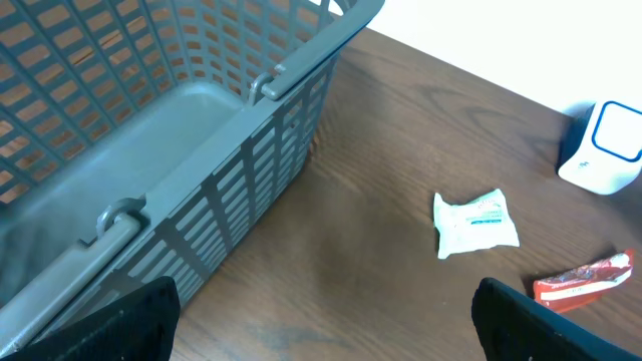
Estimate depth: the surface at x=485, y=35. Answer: 56.2 cm.
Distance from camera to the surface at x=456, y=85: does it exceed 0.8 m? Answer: No.
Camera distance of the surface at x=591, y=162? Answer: 47.6 cm.
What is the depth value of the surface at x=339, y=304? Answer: 39.7 cm.
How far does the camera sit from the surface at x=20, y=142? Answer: 35.2 cm.
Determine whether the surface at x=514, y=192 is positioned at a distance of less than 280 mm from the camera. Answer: No.
